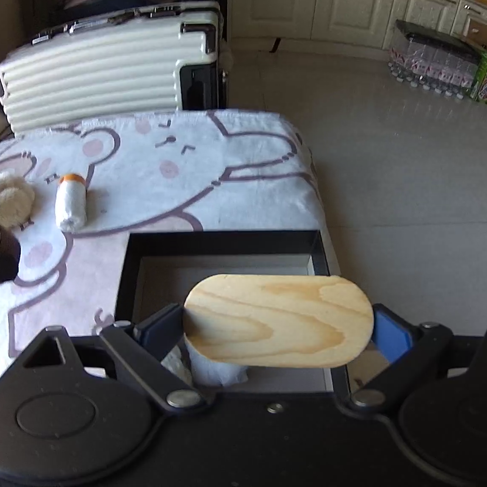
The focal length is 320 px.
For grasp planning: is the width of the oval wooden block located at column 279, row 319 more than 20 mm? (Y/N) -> Y
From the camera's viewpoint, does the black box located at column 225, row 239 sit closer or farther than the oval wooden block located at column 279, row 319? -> farther
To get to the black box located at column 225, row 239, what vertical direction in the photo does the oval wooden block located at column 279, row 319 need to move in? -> up
